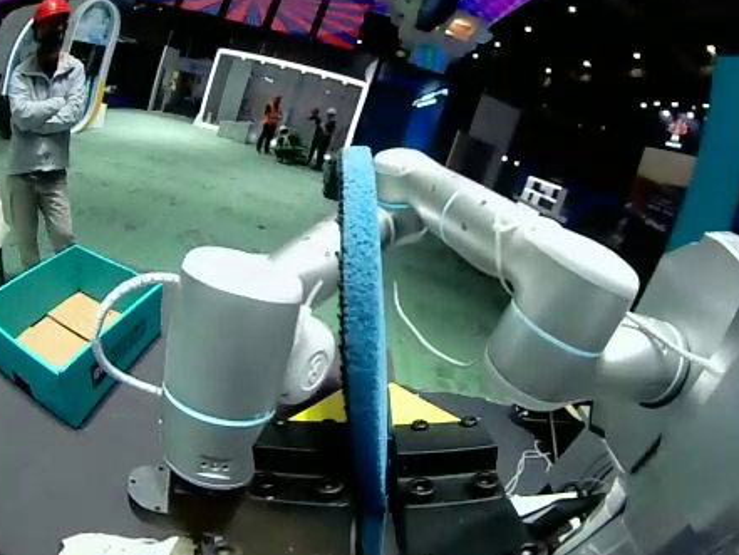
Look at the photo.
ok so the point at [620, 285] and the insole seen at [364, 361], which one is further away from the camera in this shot point at [620, 285]
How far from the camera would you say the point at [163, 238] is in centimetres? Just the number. 276.6
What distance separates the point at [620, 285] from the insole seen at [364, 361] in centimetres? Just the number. 30.6
